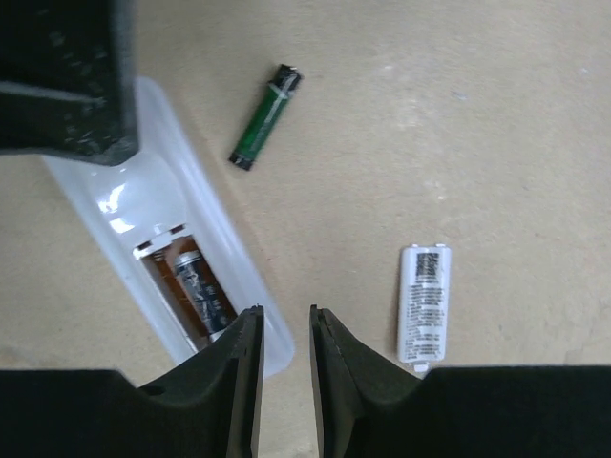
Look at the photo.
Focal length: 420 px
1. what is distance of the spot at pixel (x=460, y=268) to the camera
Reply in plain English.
It's about 0.200 metres away.
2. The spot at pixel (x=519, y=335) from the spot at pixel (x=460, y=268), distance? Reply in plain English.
Close to 0.054 metres.
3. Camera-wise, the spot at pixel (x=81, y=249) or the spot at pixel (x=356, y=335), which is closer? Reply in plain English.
That's the spot at pixel (x=81, y=249).
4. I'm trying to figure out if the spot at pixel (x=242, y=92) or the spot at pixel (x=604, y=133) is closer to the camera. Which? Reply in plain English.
The closer one is the spot at pixel (x=242, y=92).
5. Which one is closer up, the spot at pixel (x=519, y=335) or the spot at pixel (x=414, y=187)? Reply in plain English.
Closer: the spot at pixel (x=414, y=187)
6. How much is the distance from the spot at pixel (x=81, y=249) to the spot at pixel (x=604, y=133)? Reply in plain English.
roughly 0.239 metres
